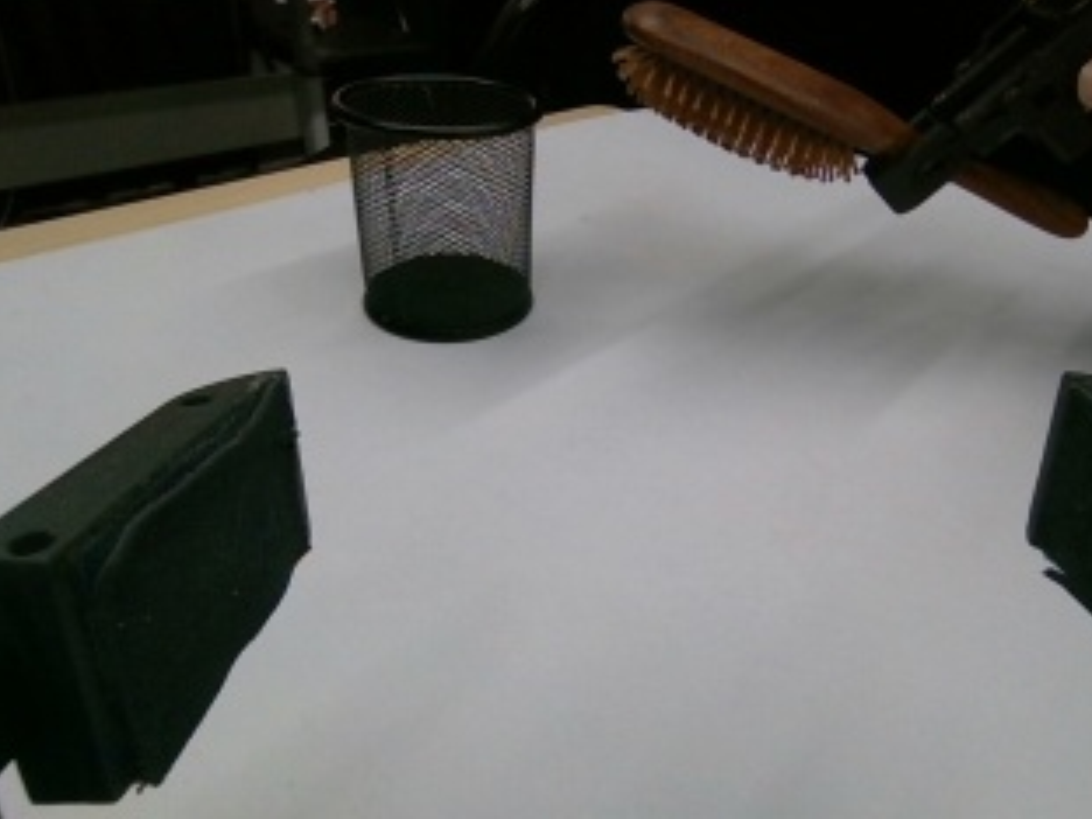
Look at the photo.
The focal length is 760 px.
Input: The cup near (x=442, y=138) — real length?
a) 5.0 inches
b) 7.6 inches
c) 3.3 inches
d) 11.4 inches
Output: a
